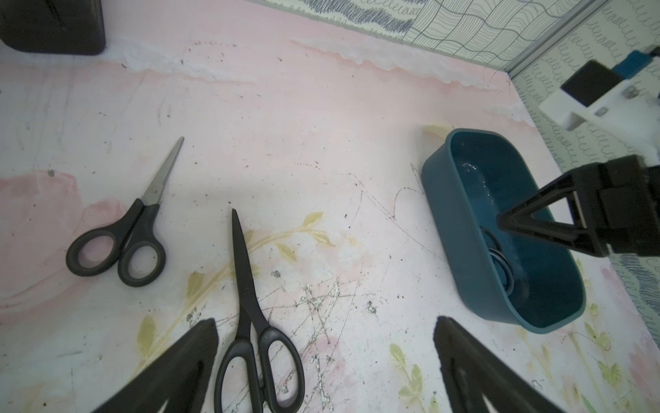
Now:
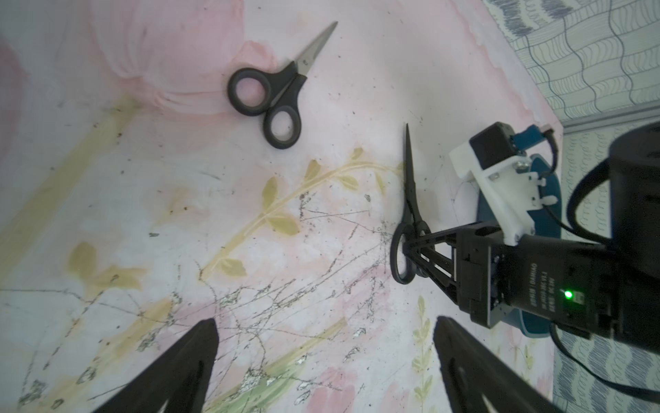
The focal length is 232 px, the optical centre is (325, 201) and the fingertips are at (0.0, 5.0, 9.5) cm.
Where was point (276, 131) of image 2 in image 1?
[139, 269]
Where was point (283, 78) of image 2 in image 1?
[127, 220]
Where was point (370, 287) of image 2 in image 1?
[314, 369]
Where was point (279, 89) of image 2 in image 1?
[126, 232]
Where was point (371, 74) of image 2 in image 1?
[239, 157]
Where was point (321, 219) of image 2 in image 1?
[221, 327]
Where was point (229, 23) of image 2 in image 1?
[63, 203]
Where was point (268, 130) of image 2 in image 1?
[126, 275]
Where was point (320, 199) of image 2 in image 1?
[214, 307]
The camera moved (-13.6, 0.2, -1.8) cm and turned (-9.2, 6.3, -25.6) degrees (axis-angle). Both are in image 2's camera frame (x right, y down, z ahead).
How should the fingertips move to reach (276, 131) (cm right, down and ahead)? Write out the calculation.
Match in image 1: (139, 269)
Lens distortion: small
With the camera's turn undone = (139, 269) rotated by (9.2, -6.3, 25.6) degrees = (90, 136)
Parallax in x = 90 - 276 = -186 px
Pixels from centre = 90 - 325 = -235 px
Depth = (focal length * move right - pixels from centre * move ahead) / parallax = (232 * (-13.6) - (-235) * (-1.8)) / (-186) = (-3155.2 - 423) / (-186) = -3578.2 / (-186) = 19.2 cm
Right of the camera ~ -4.1 cm
Down from the camera ~ -5.4 cm
From the fingertips = (right, down, depth) - fingertips = (-4.1, -5.4, 19.2) - (0.0, 5.0, 9.5) = (-4.1, -10.4, 9.7) cm
Would closing now pinch that exact spot? no
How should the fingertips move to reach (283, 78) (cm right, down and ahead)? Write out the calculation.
Match in image 1: (127, 220)
Lens distortion: small
With the camera's turn undone = (127, 220) rotated by (9.2, -6.3, 25.6) degrees = (93, 77)
Parallax in x = 93 - 283 = -190 px
Pixels from centre = 93 - 325 = -232 px
Depth = (focal length * move right - pixels from centre * move ahead) / parallax = (232 * (-13.6) - (-232) * (-1.8)) / (-190) = (-3155.2 - 417.6) / (-190) = -3572.8 / (-190) = 18.8 cm
Right of the camera ~ -3.4 cm
Down from the camera ~ -9.3 cm
From the fingertips = (right, down, depth) - fingertips = (-3.4, -9.3, 18.8) - (0.0, 5.0, 9.5) = (-3.4, -14.3, 9.3) cm
Would closing now pinch that exact spot? no
